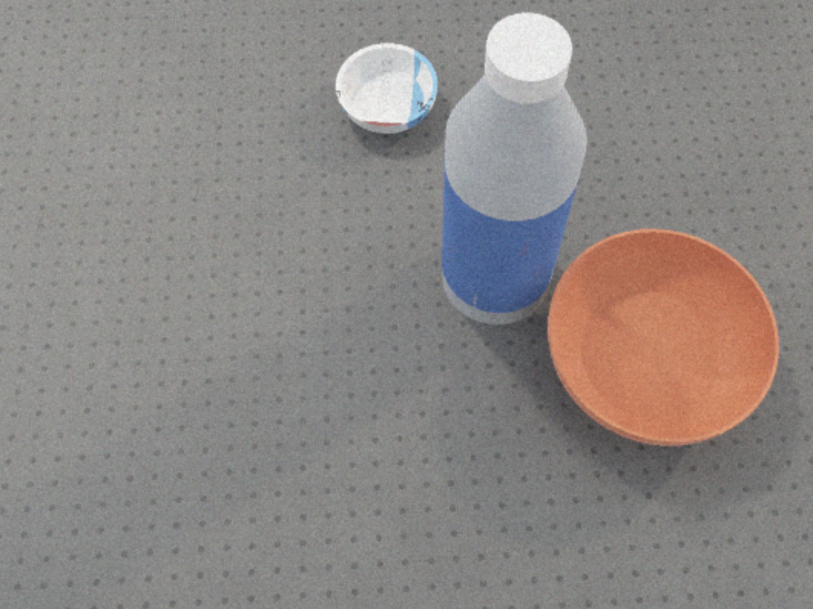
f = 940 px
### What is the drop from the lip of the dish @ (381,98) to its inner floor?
1.4 cm.

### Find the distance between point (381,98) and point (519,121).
20.8 cm.

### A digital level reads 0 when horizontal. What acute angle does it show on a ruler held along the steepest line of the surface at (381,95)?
0 deg.

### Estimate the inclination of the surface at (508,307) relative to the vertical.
0 deg.

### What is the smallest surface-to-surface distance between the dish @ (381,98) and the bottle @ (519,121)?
6.7 cm.

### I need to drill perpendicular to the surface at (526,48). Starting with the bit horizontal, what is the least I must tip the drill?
90 deg.

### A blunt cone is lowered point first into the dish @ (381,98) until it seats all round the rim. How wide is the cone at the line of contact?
5.1 cm.

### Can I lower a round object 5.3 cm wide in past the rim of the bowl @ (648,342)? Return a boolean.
True

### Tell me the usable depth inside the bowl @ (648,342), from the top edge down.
3.0 cm.

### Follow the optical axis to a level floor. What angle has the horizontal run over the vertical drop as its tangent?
24 deg.

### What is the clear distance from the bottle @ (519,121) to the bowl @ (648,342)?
0.6 cm.

